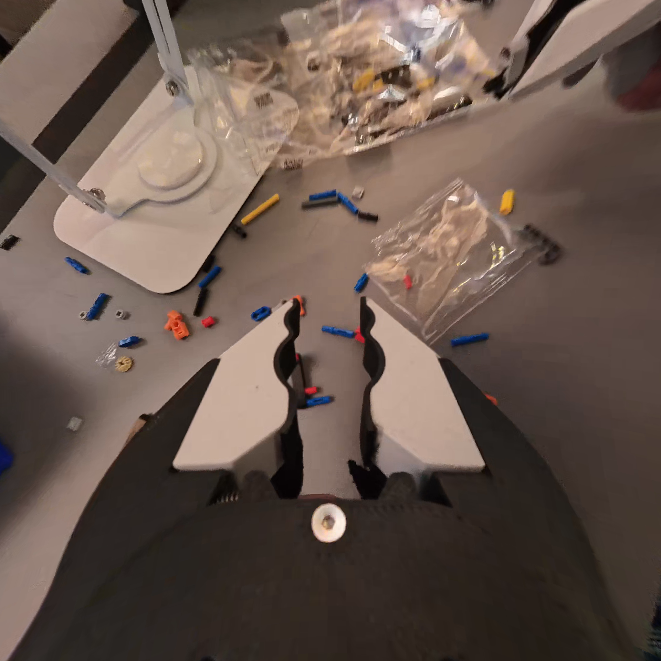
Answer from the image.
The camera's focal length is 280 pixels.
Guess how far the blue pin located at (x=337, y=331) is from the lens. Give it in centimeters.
20.5cm

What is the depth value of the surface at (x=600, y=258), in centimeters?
19.9cm

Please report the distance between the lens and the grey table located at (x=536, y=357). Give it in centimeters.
18.9cm

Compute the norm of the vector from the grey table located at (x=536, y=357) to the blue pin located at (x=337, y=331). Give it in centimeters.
13.7cm

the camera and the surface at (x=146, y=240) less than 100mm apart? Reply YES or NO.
NO

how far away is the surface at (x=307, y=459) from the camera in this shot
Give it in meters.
0.191m

